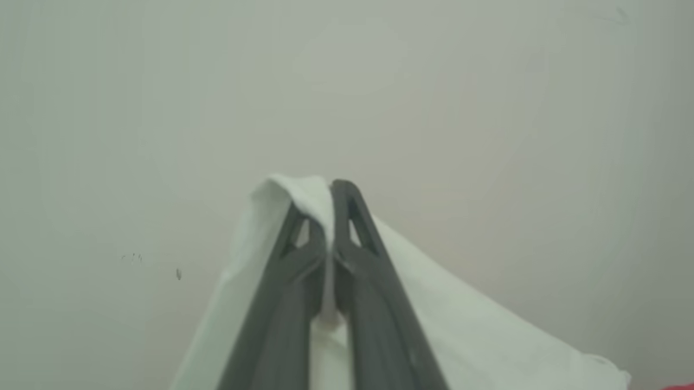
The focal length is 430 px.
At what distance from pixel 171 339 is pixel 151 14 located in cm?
25.0

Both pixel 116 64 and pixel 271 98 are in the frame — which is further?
pixel 271 98

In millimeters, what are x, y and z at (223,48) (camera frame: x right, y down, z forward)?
(-93, -111, 306)

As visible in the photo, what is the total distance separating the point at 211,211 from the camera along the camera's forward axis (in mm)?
328

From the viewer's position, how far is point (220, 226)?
13.11 inches

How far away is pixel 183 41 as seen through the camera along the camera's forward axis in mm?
292

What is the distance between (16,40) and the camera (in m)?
0.249

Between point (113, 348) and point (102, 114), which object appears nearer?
point (102, 114)

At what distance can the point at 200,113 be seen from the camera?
30.9 centimetres

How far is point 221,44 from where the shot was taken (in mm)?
305

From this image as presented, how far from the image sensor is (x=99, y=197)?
11.48 inches

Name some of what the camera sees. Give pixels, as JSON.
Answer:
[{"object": "garment", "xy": [501, 362]}]

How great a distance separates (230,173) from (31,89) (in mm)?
148

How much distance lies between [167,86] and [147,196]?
84mm

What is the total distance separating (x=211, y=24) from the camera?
0.299m

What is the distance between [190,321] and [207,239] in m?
0.068

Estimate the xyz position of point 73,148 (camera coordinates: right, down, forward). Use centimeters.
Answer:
(-19.0, -3.2, 27.7)
